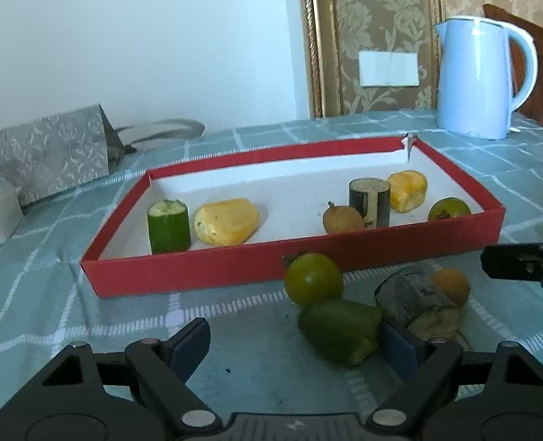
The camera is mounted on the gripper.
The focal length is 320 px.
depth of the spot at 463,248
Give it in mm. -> 212mm
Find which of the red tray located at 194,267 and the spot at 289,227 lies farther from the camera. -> The spot at 289,227
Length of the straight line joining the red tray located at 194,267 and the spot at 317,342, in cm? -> 9.6cm
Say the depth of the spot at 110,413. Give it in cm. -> 5.5cm
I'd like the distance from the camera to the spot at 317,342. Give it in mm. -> 149mm
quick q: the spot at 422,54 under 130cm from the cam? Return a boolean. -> True
